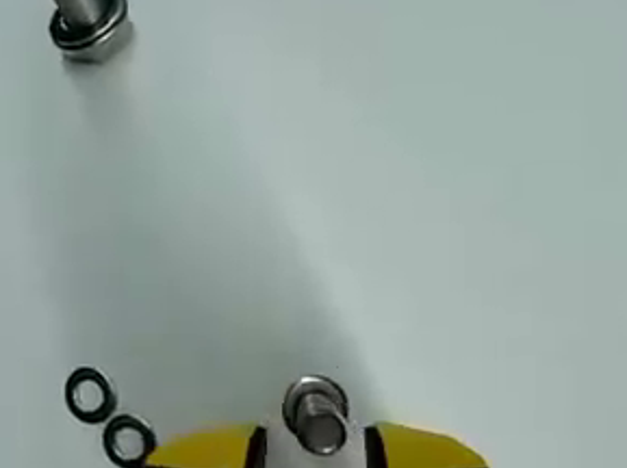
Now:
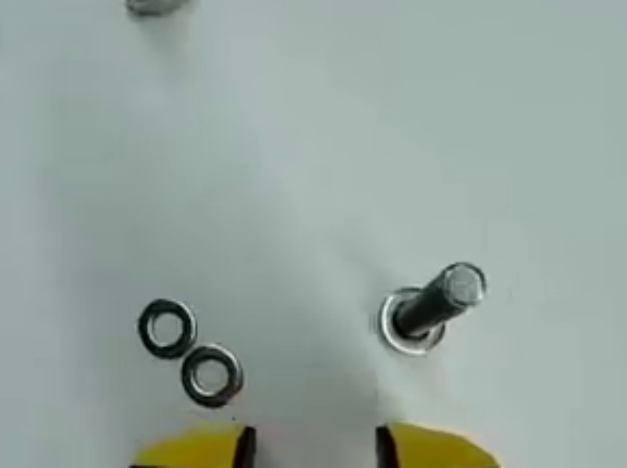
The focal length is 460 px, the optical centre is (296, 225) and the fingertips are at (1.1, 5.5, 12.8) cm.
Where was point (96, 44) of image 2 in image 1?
[35, 90]
